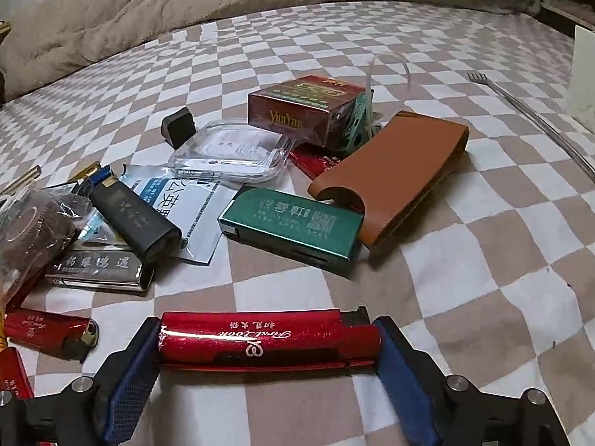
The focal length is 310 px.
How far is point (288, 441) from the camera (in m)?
0.086
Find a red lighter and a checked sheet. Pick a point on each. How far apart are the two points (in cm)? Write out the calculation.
Red lighter: at (267, 341), depth ≈ 10.0 cm
Checked sheet: at (490, 276), depth ≈ 10.9 cm
Difference in the image plane ≈ 10.0 cm
Depth difference = 10.9 - 10.0 = 0.9 cm
Straight-line distance = sqrt(difference in the image plane^2 + depth difference^2) = sqrt(10.0^2 + 0.9^2) = 10.0 cm
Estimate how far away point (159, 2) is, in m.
0.640
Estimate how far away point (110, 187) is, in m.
0.170
